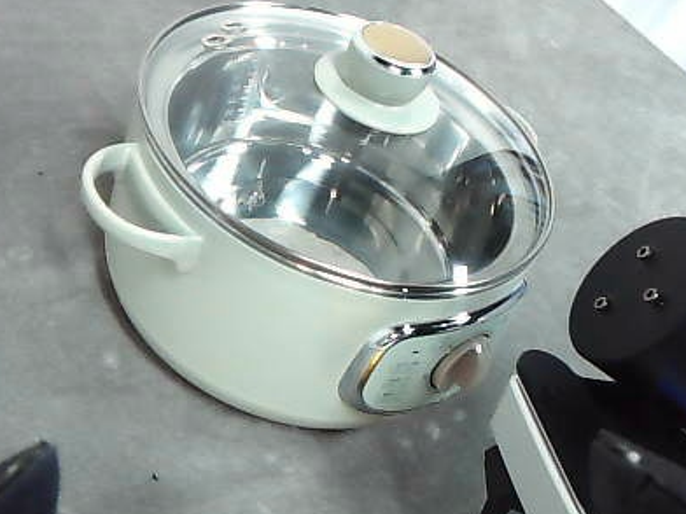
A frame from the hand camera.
- Please check if the fingers are aligned to the lidded sage-green pot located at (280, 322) within 3 cm. Answer yes or no.
- no
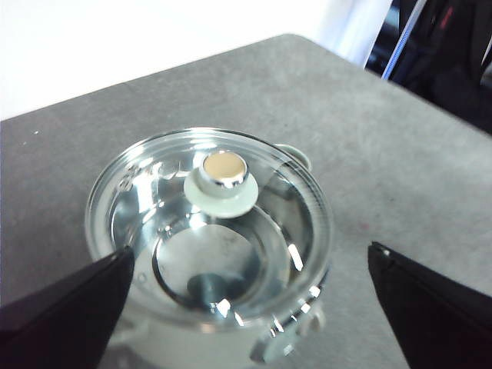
- Please check if the fingers are aligned to the knob located at (221, 184) within 2.4 cm. Answer yes or no.
- no
